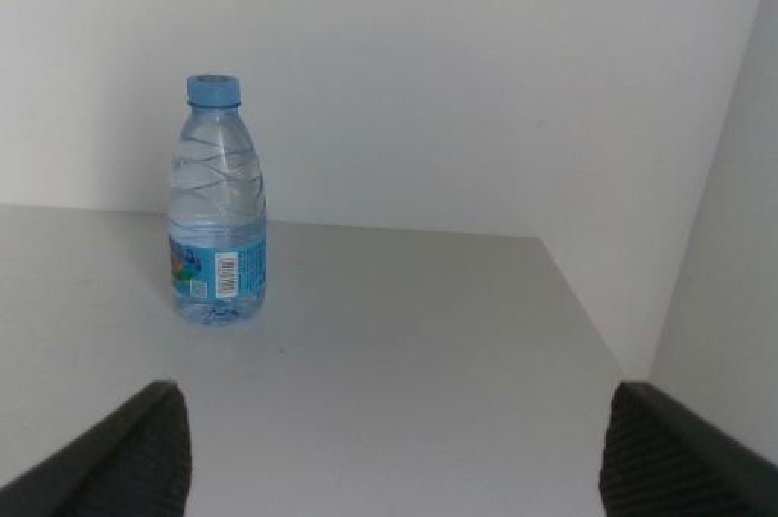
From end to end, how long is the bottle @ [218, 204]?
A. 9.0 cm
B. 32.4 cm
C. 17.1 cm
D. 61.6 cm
C.
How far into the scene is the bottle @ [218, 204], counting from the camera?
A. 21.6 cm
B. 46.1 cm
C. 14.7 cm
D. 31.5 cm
B.
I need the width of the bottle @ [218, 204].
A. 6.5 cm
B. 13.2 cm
A.
